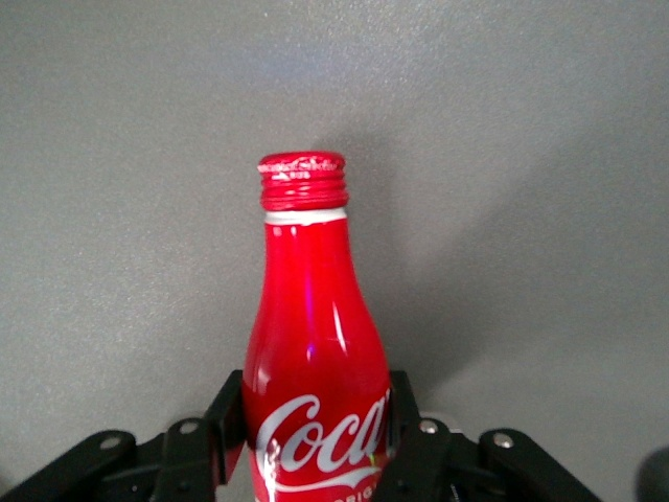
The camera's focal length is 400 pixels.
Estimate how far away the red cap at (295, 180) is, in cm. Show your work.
True size ~ 2.3 cm
Edge pixels: (262, 182), (342, 178)
Apparent size = sqrt((342 - 262)**2 + (182 - 178)**2) = 80 px
Distance = focal length * true size / apparent size = 400 * 2.3 / 80 = 11.5 cm
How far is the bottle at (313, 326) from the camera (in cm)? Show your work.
True size ~ 3.6 cm
Edge pixels: (254, 326), (374, 326)
Apparent size = 374 - 254 = 120 px
Distance = focal length * true size / apparent size = 400 * 3.6 / 120 = 12.0 cm
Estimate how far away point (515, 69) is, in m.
0.150
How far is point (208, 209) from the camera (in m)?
0.159
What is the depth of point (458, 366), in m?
0.168
